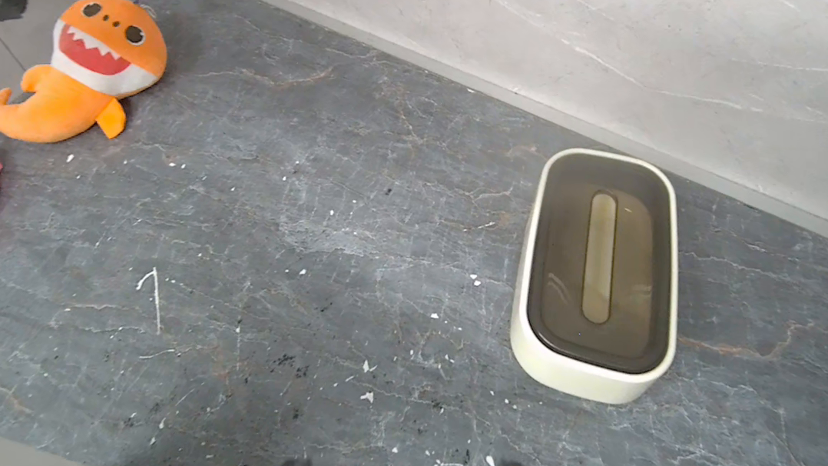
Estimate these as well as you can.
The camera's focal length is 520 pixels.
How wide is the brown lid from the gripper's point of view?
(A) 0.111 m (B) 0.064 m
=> A
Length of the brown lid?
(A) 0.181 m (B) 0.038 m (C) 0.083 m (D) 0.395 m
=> A
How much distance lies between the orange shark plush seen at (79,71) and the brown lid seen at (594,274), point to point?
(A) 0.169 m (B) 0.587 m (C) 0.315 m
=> B
